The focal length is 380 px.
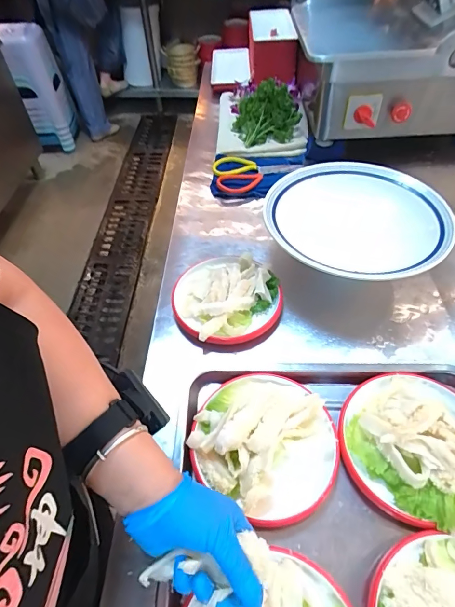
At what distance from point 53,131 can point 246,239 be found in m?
1.980

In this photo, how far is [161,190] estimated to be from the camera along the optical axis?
2.052 meters

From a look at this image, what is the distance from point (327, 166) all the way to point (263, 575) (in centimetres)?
64.3

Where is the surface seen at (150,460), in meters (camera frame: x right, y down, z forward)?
(-0.066, 0.134, 0.321)

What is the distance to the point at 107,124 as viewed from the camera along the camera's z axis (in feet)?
8.010

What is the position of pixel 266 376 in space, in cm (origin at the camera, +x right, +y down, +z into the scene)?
(5.3, 9.8, 50.5)

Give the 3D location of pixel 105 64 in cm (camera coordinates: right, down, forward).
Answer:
(-73.0, -143.2, 225.0)

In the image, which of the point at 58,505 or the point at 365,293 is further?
the point at 365,293

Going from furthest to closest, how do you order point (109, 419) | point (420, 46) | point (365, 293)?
point (420, 46), point (365, 293), point (109, 419)

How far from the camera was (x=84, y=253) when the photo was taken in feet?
6.061

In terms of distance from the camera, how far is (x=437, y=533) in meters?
0.383

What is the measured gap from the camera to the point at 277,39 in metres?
1.058

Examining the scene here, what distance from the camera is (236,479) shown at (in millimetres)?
421

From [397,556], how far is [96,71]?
2.647 metres

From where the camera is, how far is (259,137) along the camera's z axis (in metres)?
0.899

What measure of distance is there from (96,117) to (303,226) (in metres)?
2.206

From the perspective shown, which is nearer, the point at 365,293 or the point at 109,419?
the point at 109,419

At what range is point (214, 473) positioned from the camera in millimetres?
428

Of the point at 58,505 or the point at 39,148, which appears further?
the point at 39,148

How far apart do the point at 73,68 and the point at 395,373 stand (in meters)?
2.431

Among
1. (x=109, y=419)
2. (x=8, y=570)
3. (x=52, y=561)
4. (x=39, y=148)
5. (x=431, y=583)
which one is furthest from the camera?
(x=39, y=148)

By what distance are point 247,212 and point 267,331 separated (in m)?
0.310

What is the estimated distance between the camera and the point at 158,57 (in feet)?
7.794
